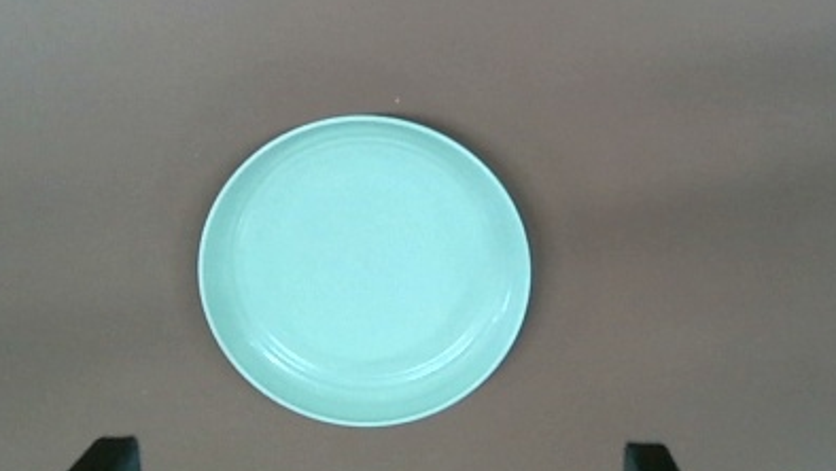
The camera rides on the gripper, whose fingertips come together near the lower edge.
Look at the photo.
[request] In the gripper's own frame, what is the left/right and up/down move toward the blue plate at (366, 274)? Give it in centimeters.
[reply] 3.4 cm left / 4.9 cm down
